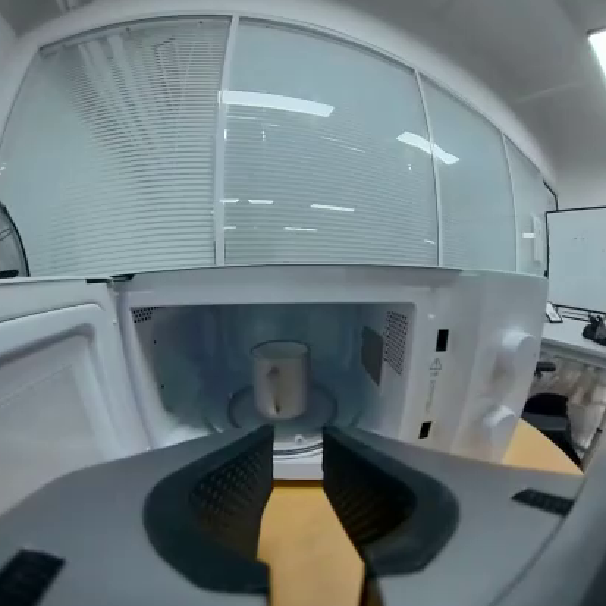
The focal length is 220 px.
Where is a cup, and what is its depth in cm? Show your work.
Position in the image: (280, 363)
Edges: (254, 380), (308, 380)
Span in pixels = 308 − 254 = 54 px
Real span ≈ 7.0 cm
Depth = focal length × real span ÷ span in pixels = 220 × 7.0 ÷ 54 = 28.5 cm
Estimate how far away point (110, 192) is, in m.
0.584
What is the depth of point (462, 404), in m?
0.172
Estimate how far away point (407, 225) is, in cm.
94.6
